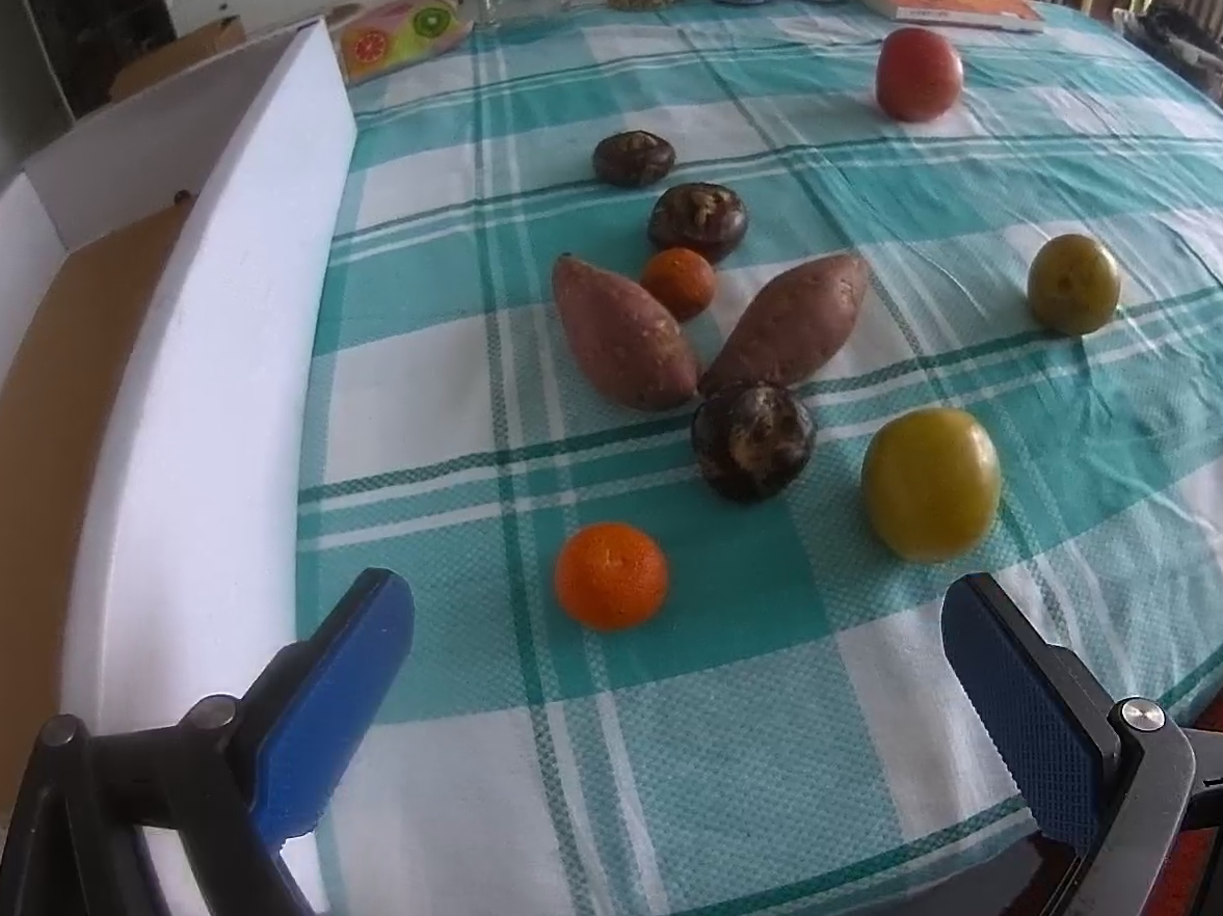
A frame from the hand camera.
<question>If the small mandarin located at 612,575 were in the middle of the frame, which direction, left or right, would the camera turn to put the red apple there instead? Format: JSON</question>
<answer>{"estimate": "right"}</answer>
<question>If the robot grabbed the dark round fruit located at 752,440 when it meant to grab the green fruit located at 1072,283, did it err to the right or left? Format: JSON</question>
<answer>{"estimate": "left"}</answer>
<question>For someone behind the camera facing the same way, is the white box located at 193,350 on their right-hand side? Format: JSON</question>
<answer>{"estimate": "no"}</answer>
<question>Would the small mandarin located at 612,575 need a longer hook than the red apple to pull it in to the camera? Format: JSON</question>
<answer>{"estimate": "no"}</answer>
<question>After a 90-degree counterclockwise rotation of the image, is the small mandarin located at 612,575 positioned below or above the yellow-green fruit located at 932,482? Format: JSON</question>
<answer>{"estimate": "below"}</answer>
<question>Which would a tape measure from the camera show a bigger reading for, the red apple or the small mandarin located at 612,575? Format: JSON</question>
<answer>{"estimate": "the red apple"}</answer>
